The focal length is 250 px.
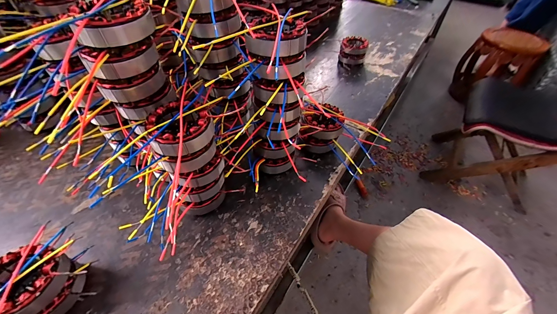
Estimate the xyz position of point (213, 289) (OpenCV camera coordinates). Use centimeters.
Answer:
(-9.4, 19.2, 35.8)

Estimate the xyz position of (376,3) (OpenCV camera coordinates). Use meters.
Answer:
(0.480, -0.749, 1.208)

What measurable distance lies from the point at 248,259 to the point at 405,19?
47.15 inches

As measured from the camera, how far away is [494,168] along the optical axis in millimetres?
930

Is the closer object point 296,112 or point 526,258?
point 296,112

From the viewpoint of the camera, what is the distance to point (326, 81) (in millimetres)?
751

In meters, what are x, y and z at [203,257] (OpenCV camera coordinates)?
(-0.118, 0.159, 0.390)

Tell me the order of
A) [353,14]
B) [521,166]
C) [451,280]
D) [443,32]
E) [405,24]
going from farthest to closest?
[443,32] > [353,14] > [405,24] > [521,166] > [451,280]

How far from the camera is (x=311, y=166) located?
519mm

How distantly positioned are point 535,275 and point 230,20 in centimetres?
127.8

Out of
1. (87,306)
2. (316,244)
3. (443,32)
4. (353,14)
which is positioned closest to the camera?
(87,306)

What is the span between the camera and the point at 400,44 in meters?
0.90

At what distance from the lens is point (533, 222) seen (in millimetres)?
980

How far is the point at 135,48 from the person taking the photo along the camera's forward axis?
30.2cm

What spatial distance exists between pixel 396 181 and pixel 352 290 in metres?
0.54

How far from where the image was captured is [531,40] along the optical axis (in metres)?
1.14

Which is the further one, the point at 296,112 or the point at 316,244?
the point at 316,244

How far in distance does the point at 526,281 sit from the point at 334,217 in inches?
29.69

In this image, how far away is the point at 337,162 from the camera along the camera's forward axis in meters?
0.52

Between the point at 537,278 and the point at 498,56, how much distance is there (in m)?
1.04

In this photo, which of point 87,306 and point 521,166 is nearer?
point 87,306

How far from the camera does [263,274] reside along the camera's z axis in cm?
37.1

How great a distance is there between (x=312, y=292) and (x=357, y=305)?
0.498 feet
